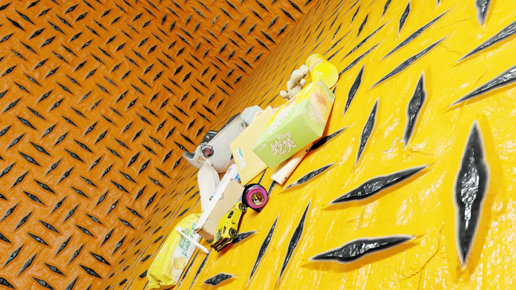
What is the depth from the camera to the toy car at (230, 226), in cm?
88.8
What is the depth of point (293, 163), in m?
0.833
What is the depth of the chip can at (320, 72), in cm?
107.2
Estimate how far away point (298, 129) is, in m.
0.834
